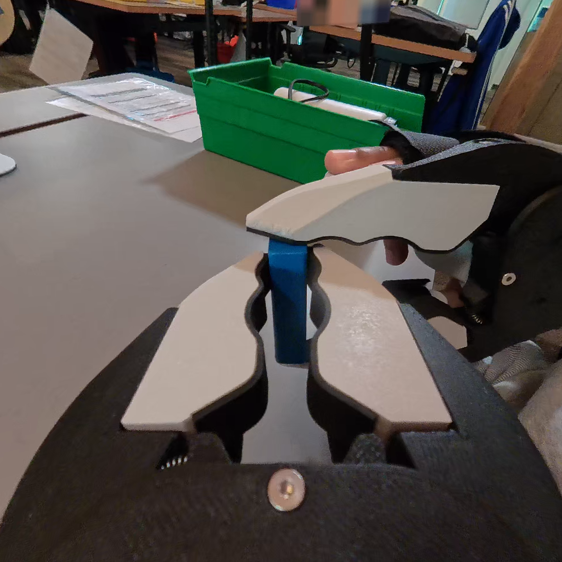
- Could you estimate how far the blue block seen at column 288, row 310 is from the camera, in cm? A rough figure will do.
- Approximately 13 centimeters
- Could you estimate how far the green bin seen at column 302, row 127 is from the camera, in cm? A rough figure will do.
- Approximately 38 centimeters
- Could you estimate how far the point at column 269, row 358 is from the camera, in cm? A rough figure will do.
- Approximately 23 centimeters
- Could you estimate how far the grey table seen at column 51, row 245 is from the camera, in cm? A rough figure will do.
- Approximately 29 centimeters
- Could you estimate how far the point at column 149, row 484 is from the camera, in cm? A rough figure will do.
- Approximately 5 centimeters
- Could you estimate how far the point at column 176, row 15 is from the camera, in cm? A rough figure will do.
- Approximately 217 centimeters
